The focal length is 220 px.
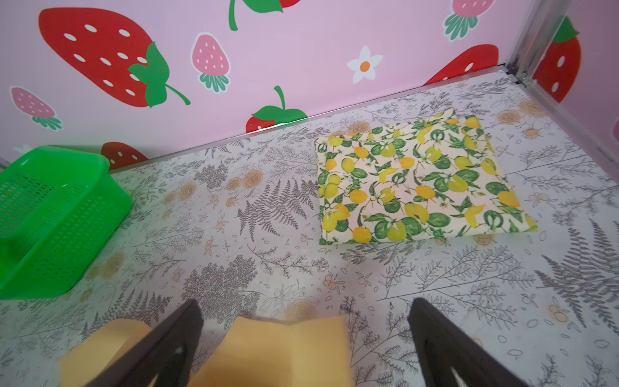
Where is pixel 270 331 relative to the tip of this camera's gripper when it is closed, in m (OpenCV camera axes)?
(-0.042, 0.108, 0.166)

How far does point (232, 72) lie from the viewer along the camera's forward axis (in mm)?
416

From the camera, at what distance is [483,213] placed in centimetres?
25.1

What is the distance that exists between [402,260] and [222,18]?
1.422 feet

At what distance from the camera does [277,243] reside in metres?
0.329

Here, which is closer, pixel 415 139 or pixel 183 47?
pixel 415 139

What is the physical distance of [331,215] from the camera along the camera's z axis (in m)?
0.290

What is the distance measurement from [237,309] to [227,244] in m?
0.096

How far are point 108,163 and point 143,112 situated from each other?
134 millimetres

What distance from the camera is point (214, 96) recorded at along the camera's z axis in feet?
1.483

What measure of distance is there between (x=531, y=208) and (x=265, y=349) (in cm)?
35.3

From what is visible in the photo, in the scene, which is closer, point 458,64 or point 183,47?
point 183,47

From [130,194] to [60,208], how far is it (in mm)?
214

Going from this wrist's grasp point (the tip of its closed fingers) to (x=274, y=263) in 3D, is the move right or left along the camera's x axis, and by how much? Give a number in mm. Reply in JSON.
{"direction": "left", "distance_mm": 45}

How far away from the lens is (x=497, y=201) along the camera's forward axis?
10.06 inches

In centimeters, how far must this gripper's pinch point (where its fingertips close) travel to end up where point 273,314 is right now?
21.1

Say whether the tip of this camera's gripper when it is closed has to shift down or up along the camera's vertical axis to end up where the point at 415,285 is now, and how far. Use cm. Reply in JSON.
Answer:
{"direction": "down", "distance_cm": 5.3}

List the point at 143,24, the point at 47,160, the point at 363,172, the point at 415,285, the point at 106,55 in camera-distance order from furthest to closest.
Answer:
the point at 47,160, the point at 106,55, the point at 143,24, the point at 363,172, the point at 415,285

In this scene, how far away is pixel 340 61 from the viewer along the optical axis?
15.97 inches

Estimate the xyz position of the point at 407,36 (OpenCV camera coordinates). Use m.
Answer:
(0.176, -0.246, 0.373)

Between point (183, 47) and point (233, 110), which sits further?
point (233, 110)

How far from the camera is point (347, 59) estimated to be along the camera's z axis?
0.402 metres

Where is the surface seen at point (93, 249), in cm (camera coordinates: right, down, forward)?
(-39.9, 10.6, 40.9)

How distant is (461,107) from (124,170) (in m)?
0.778

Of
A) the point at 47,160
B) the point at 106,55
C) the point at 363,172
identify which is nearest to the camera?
the point at 363,172

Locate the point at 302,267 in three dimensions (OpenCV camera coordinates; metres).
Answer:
(-0.004, 0.100, 0.300)

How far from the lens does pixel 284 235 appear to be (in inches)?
13.11
